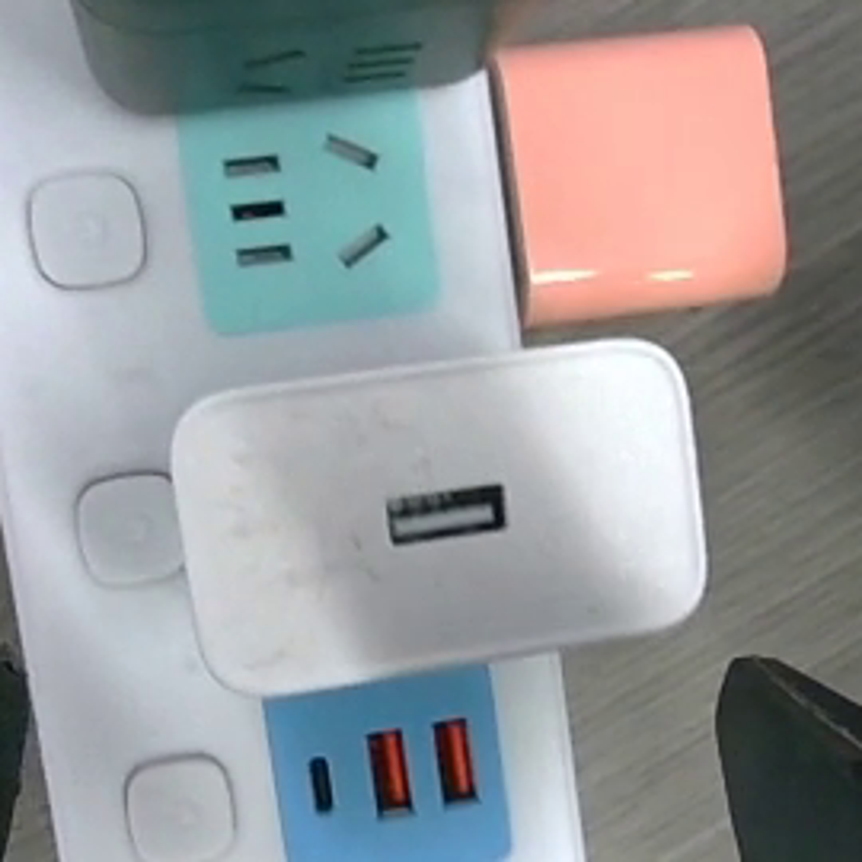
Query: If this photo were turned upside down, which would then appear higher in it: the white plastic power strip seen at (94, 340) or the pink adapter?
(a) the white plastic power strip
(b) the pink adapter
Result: a
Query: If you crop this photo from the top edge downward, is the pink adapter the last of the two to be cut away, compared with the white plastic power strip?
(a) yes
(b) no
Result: b
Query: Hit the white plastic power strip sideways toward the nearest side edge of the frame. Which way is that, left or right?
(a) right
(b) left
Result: b
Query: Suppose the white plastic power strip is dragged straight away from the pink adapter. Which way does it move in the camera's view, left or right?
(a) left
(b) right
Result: a
